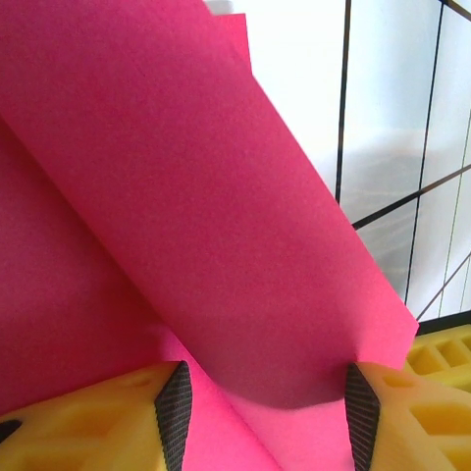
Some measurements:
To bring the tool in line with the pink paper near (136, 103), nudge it left.
